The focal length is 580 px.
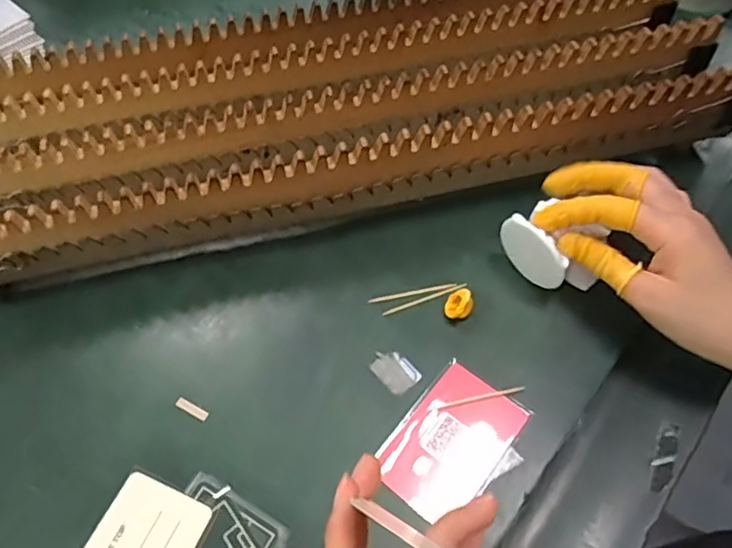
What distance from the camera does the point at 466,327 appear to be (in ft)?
1.273

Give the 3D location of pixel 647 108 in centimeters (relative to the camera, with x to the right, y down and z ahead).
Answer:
(19.7, -11.7, 41.1)

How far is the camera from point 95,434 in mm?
351

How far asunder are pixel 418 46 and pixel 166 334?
288 millimetres

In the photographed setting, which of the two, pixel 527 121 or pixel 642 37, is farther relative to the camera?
pixel 642 37

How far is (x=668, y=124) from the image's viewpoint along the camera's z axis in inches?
16.82

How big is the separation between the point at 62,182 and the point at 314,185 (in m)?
0.180

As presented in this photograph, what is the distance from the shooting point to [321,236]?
0.432m

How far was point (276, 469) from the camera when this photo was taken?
0.341 m

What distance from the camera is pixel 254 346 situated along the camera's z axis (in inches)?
14.99

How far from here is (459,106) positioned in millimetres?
439

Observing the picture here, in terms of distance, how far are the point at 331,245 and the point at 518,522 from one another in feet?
0.703

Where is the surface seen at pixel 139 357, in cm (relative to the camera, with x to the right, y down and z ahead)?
(-14.8, 5.4, 37.5)

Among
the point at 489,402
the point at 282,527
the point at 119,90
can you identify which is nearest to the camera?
the point at 282,527

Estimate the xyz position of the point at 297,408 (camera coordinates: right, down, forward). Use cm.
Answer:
(-4.3, 8.2, 36.1)

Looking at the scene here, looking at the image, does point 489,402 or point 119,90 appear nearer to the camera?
point 489,402

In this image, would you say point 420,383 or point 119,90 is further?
point 119,90

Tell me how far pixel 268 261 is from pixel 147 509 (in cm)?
17.9

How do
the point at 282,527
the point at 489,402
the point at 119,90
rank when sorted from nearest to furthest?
the point at 282,527 → the point at 489,402 → the point at 119,90

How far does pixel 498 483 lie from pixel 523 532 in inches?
1.07

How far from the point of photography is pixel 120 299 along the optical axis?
399 millimetres

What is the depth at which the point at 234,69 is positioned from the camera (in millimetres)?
428

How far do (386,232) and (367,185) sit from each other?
1.75 inches
